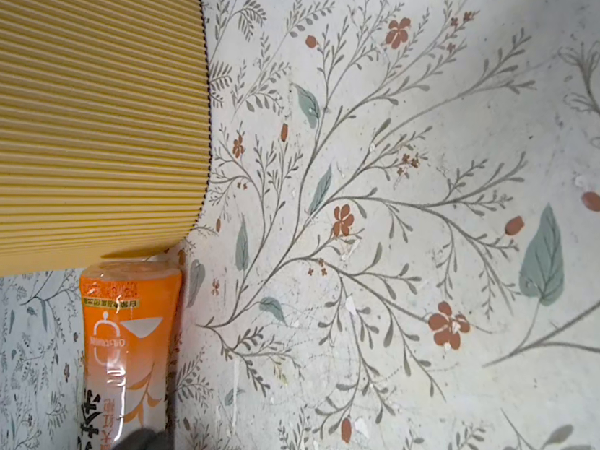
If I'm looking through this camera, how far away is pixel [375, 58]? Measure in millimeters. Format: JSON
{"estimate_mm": 230}
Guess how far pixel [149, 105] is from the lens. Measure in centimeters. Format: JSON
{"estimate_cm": 32.7}
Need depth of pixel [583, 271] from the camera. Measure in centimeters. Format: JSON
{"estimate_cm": 15.2}
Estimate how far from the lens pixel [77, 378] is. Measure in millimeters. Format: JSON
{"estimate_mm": 533}
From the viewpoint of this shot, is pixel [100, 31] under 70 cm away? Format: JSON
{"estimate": true}
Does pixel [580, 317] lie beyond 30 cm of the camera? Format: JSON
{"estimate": false}
